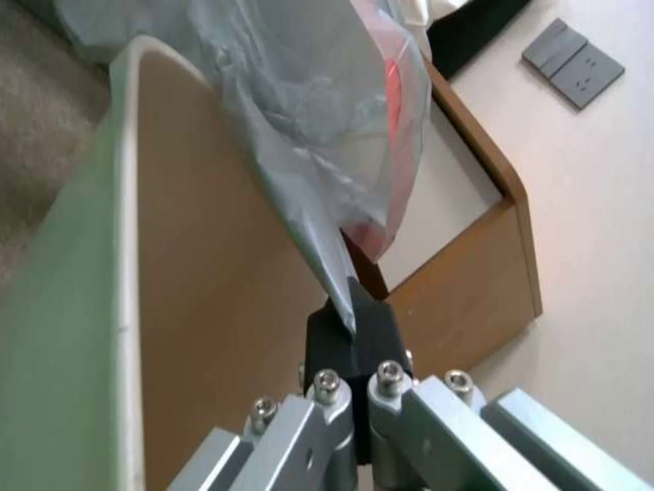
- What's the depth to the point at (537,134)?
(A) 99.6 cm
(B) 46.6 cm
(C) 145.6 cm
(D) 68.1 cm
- (D)
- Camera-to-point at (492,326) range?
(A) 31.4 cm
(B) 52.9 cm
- (B)
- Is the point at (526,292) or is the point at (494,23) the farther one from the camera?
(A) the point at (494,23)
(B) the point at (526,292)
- (A)
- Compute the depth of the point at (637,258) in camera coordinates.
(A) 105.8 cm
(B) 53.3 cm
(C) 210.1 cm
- (B)
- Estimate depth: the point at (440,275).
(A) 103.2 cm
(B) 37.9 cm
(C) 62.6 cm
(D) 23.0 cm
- (B)
